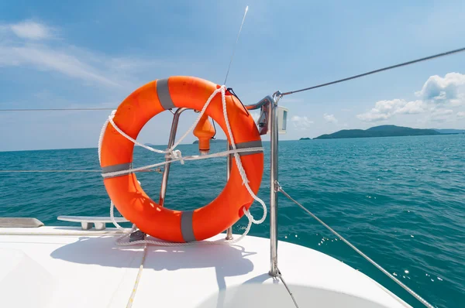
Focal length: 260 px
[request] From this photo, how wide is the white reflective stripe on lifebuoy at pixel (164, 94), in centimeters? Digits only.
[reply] 4.9
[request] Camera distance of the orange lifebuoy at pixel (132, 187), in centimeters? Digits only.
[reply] 119.1
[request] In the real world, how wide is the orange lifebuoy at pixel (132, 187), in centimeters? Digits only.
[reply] 72.4
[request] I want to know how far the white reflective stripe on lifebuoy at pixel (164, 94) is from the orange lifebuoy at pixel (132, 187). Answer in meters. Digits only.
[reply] 0.446
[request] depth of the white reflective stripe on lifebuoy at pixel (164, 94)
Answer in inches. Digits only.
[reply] 45.0
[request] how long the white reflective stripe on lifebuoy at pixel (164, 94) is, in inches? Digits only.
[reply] 5.2
